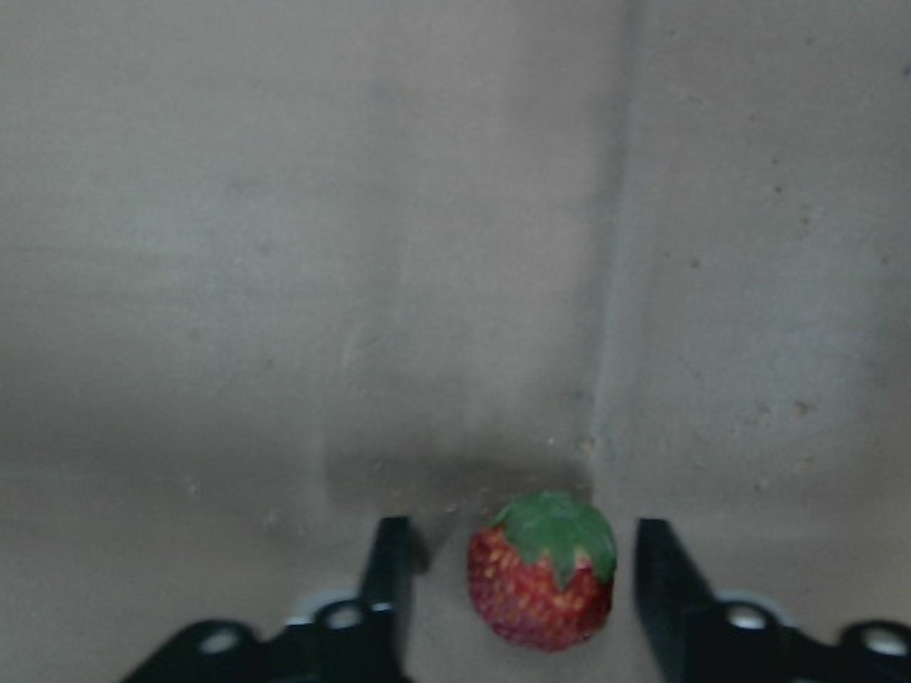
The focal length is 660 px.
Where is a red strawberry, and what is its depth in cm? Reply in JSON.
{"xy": [543, 562], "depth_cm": 12.0}
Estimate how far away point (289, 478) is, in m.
0.138
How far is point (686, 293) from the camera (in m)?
0.141
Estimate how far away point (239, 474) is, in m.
0.136
